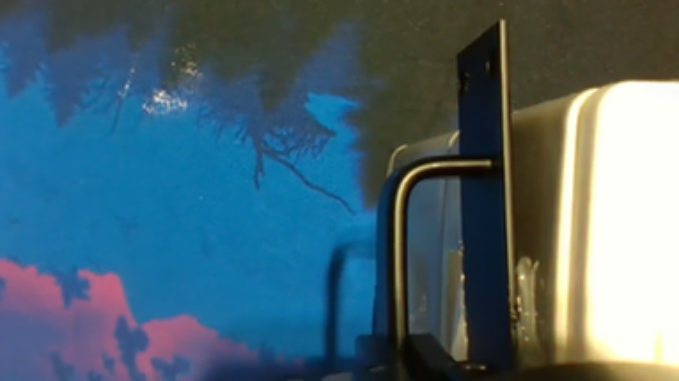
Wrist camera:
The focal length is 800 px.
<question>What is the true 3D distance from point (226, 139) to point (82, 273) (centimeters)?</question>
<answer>Best guess: 8.9cm.</answer>
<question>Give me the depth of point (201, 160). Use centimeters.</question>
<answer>Somewhere near 36.3cm.</answer>
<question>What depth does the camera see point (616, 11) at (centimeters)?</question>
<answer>Estimated at 39.8cm.</answer>
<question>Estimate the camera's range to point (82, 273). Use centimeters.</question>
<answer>The camera is 35.3cm from point (82, 273).</answer>
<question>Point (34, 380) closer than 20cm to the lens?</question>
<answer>No.</answer>
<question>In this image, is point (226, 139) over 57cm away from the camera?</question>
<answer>No.</answer>
